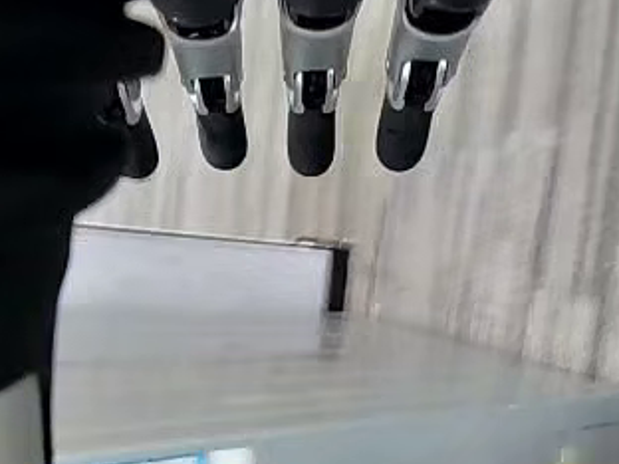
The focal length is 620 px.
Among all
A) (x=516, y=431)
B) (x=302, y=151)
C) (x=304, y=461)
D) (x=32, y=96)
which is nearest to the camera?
(x=32, y=96)

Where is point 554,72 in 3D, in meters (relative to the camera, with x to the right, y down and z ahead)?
(0.291, -0.188, 0.793)

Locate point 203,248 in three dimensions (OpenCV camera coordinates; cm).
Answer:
(-15.2, 2.4, 88.9)

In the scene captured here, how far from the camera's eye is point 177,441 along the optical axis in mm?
370

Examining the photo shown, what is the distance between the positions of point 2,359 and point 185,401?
1.306ft

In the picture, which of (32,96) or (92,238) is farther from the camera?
(92,238)

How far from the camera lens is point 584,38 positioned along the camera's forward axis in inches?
30.25

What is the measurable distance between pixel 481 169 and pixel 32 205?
0.84m

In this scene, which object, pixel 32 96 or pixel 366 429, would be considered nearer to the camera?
pixel 32 96

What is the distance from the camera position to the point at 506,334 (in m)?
0.80

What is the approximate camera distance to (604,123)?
732 millimetres

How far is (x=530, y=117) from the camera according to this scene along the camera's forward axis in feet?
2.66

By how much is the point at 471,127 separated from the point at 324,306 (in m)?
0.34

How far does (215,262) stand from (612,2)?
57.4 centimetres

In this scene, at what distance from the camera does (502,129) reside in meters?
0.84

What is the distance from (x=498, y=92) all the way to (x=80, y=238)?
580mm

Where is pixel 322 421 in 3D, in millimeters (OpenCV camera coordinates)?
(9, 135, 435)

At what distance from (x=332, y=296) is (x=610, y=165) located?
452 millimetres

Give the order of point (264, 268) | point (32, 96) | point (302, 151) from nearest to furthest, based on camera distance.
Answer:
point (32, 96), point (302, 151), point (264, 268)

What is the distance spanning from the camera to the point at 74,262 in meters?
0.80

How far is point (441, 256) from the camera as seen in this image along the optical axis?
0.90 m

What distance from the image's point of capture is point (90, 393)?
0.44m

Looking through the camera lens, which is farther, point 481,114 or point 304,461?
point 481,114
